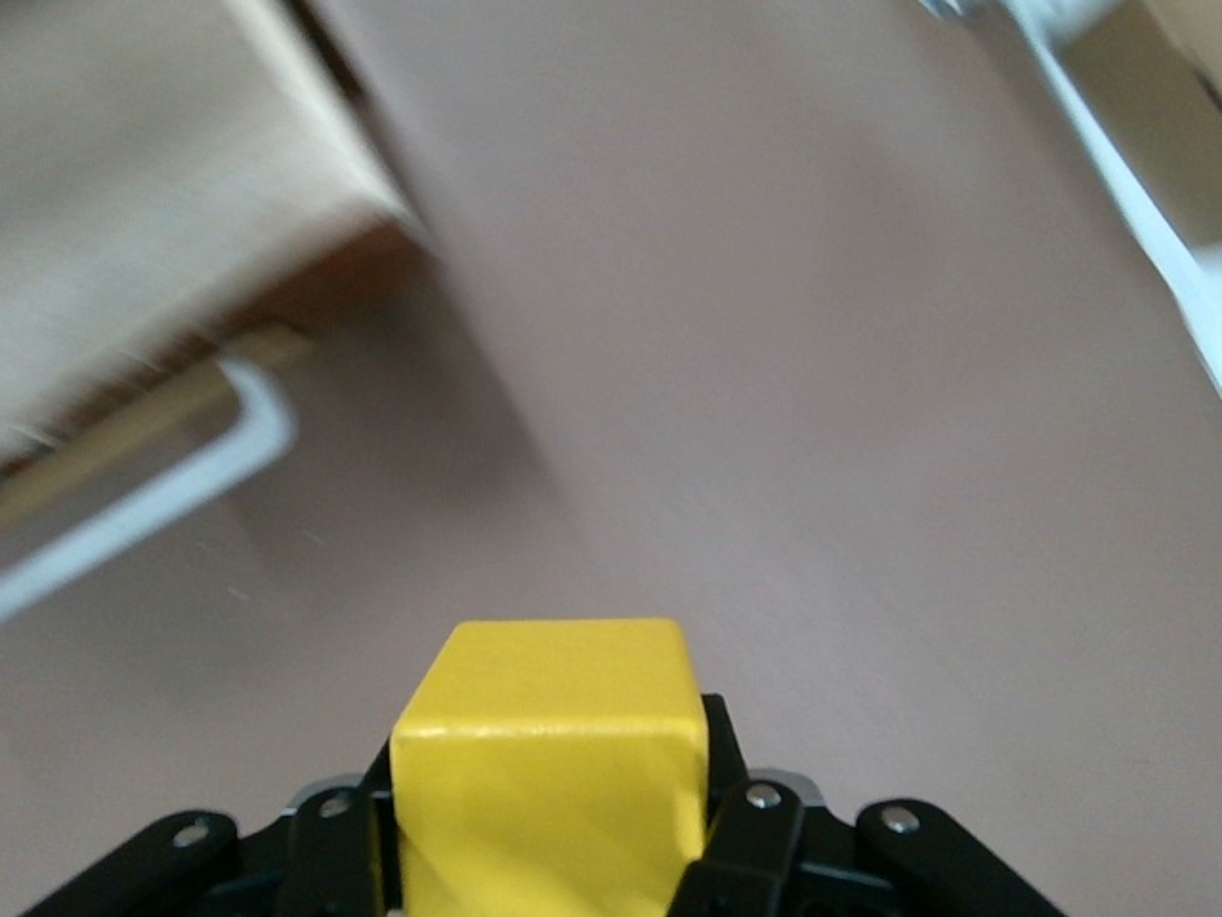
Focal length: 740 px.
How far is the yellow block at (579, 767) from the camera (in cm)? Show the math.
Actual size ≈ 5.0 cm
Endpoints: (392, 767), (707, 767)
Size in the image = 707 - 392 = 315 px
Distance from the camera = focal length * actual size / size in the image = 740 * 5.0 / 315 = 11.7 cm
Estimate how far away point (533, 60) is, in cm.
42.0
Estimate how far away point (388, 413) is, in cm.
42.4
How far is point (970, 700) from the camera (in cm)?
44.0
